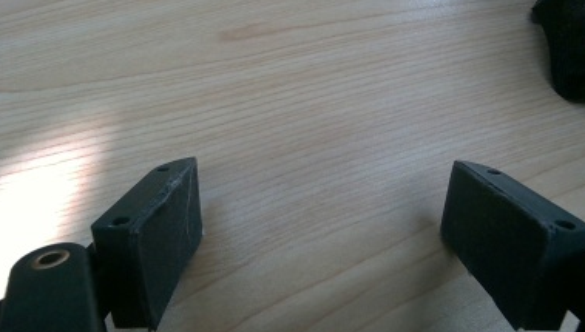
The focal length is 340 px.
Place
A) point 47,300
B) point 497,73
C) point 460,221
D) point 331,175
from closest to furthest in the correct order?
point 47,300 → point 460,221 → point 331,175 → point 497,73

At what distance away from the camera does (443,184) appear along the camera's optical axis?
11.0 centimetres

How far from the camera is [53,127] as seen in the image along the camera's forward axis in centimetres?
12.0

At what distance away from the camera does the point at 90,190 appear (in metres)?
0.109

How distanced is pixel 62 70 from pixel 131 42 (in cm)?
2.9

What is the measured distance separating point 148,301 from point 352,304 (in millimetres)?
55

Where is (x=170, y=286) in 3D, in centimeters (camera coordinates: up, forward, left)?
(-2.5, 7.0, 2.6)

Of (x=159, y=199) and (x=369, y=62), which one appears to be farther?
(x=369, y=62)

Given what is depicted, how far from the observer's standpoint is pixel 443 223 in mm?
101

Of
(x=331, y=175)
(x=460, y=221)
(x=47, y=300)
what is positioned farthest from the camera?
(x=331, y=175)

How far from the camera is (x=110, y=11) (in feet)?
0.490

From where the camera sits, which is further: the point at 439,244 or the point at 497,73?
the point at 497,73

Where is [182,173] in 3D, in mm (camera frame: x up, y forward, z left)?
(-2, 80, 26)

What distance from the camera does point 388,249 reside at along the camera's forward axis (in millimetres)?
100

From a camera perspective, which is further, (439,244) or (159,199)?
(439,244)

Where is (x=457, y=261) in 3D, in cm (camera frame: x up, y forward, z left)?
(-2.8, 9.8, -4.9)

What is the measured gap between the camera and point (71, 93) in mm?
127

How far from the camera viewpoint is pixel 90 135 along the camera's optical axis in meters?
0.119

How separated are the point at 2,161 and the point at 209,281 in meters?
0.085

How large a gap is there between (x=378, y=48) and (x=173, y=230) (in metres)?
0.110

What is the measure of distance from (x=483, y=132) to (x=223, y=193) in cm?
9.4

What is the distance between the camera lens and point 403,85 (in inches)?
5.12
